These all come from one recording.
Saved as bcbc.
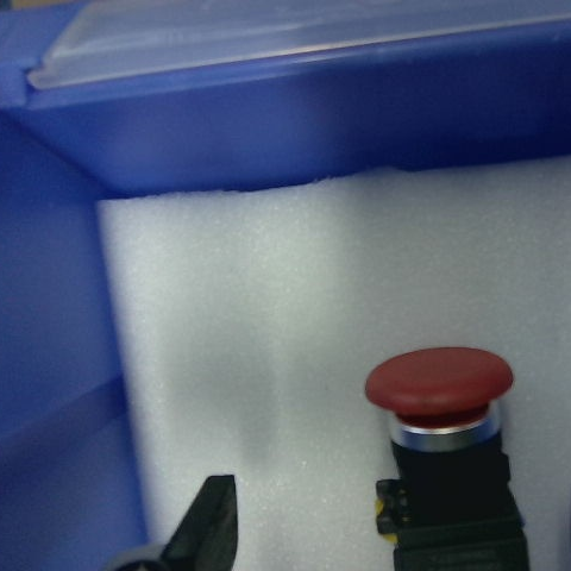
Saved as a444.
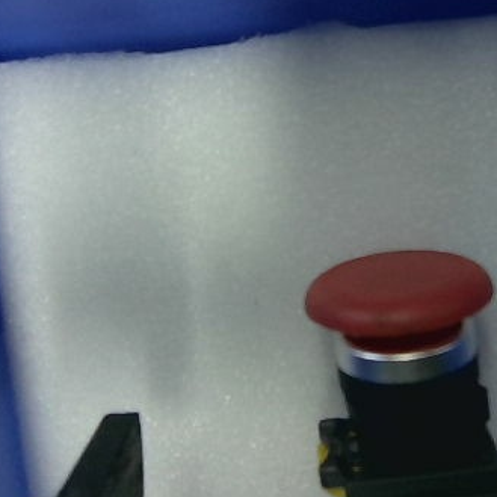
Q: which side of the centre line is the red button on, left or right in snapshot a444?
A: Right
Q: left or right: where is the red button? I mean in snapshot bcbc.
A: Right
